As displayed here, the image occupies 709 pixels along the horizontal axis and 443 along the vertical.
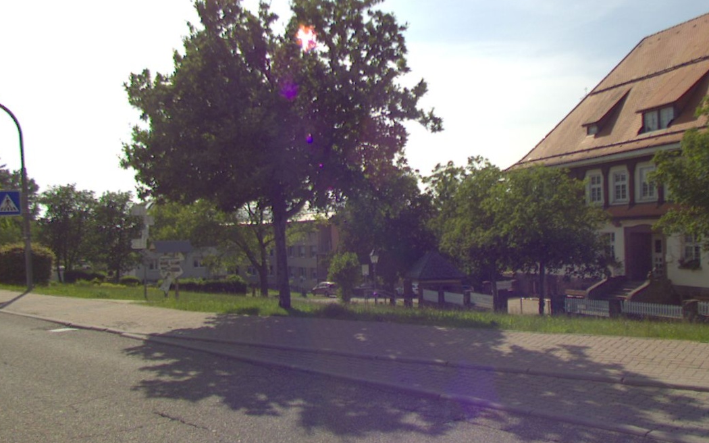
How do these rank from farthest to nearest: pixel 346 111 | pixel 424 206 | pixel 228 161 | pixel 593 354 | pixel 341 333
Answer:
pixel 424 206, pixel 228 161, pixel 346 111, pixel 341 333, pixel 593 354

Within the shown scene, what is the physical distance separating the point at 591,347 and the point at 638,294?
96.3ft

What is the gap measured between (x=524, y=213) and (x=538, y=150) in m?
17.1

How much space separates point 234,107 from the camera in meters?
12.4

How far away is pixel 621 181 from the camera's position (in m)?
39.9

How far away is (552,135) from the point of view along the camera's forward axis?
161ft

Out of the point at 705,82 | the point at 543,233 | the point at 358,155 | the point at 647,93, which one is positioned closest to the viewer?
the point at 358,155

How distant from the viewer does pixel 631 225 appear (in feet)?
127

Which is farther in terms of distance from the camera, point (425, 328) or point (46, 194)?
point (46, 194)

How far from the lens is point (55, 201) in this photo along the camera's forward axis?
56.0 m

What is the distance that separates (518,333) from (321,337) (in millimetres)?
2944

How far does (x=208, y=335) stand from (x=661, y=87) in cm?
3732

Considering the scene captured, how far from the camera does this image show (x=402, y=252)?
161ft

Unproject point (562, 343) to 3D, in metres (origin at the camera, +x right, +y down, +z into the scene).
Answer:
(2.69, 1.53, 8.70)

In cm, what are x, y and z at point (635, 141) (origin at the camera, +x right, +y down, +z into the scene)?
(1587, -437, 3827)

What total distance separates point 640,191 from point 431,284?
15586mm

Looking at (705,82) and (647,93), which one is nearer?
(705,82)

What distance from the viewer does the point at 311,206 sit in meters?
14.5

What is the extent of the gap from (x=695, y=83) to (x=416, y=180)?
30.0 m

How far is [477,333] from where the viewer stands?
9767mm

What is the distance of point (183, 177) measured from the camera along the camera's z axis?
1378cm

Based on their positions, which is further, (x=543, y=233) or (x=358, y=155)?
(x=543, y=233)

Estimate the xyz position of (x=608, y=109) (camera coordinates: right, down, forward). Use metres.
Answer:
(16.18, -6.89, 43.18)
